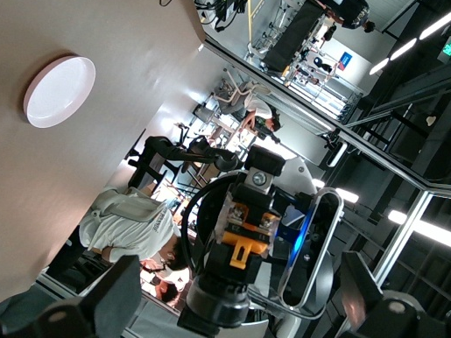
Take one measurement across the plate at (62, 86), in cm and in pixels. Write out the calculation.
Physical size ≈ 18.1 cm
Edges: (28, 120), (89, 59)
Apparent size = sqrt((89 - 28)^2 + (120 - 59)^2) = 86 px
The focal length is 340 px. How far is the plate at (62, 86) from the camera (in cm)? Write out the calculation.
Distance from the camera = focal length * physical size / apparent size = 340 * 18.1 / 86 = 71.6 cm
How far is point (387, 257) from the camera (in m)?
1.389
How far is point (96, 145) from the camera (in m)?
1.097
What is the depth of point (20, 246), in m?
1.013
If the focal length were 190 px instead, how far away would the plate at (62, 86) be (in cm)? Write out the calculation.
Distance from the camera = focal length * physical size / apparent size = 190 * 18.1 / 86 = 40.0 cm
